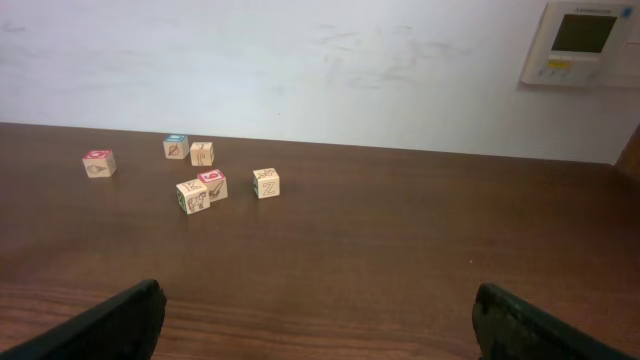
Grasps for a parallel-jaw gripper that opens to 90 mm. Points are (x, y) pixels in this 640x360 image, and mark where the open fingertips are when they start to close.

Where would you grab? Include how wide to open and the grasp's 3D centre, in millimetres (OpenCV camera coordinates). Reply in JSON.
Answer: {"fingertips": [[168, 204], [235, 191]], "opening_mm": 87, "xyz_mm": [-153, 26, 437]}

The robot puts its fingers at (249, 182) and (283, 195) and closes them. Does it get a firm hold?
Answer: Yes

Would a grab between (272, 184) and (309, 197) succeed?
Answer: No

